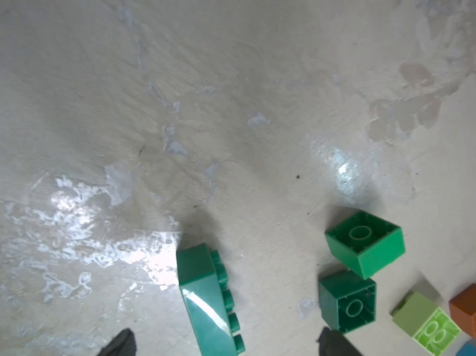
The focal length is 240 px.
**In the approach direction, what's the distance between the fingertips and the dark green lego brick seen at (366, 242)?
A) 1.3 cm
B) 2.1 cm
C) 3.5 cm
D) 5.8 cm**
D

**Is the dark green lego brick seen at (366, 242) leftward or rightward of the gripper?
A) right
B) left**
A

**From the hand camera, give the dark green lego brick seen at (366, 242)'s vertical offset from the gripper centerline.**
Up: 0.5 cm

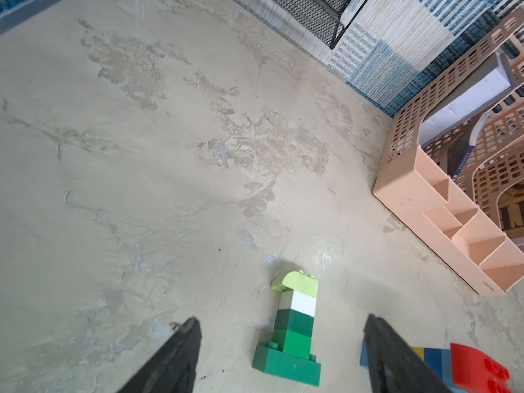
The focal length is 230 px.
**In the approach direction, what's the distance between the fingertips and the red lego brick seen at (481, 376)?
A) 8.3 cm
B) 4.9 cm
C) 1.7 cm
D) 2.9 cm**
B

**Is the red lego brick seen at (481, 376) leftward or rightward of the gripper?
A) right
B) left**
A

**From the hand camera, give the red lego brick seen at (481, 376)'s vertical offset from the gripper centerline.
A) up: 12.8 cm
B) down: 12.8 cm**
B

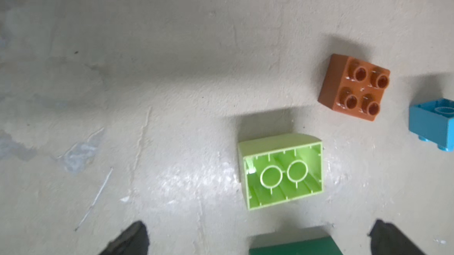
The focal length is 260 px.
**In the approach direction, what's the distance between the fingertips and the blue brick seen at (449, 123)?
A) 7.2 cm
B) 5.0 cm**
A

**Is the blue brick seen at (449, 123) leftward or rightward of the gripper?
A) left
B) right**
B

